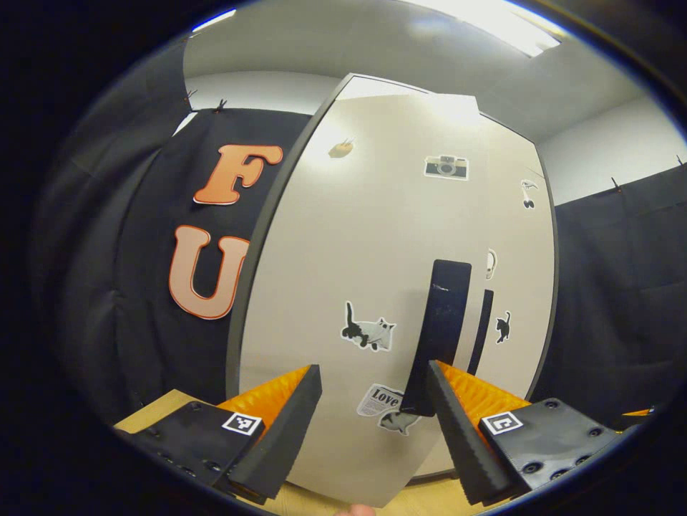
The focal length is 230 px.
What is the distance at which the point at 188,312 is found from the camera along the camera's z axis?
669mm

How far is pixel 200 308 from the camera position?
0.68m

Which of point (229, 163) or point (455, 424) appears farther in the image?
point (229, 163)

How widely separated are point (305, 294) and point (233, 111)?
3.950ft

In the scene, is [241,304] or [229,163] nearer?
[241,304]

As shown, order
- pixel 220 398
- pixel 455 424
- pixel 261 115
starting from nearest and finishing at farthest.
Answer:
pixel 455 424 < pixel 220 398 < pixel 261 115

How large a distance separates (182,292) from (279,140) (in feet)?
2.51

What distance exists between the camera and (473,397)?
81 mm

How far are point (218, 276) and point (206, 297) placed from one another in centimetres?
9.5

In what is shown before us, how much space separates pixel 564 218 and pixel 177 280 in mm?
1760

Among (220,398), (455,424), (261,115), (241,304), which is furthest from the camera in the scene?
(261,115)

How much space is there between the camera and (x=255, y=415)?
75mm

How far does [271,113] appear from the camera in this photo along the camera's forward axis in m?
0.83

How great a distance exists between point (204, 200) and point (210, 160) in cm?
22.0

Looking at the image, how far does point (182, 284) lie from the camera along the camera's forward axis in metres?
0.68

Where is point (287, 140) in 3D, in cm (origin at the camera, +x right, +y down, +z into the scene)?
(-24.8, -54.5, 81.8)

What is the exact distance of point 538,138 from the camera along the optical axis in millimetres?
1168

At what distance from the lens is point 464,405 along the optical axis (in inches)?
2.99

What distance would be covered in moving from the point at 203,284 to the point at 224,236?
0.21 metres

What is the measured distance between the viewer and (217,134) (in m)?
0.80

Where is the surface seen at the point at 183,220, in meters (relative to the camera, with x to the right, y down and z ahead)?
(-0.616, -0.162, 0.709)

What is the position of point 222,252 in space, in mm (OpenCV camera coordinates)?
(-423, -23, 724)
